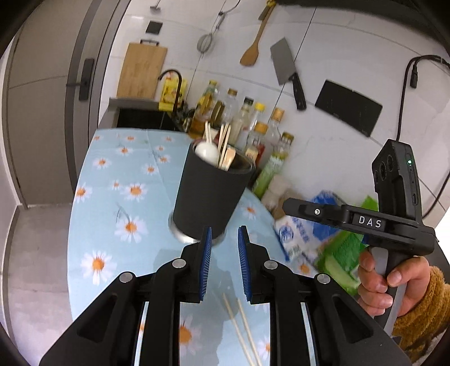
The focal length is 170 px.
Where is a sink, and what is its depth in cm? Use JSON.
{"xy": [146, 118], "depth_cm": 95.6}
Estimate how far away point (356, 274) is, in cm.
26.6
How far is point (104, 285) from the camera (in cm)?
17.6
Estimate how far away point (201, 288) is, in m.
0.070
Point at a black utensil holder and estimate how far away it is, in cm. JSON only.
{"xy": [209, 194], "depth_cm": 24.6}
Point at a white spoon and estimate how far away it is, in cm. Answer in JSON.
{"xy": [207, 152], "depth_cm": 28.2}
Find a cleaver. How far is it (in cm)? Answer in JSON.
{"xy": [288, 70], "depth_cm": 42.2}
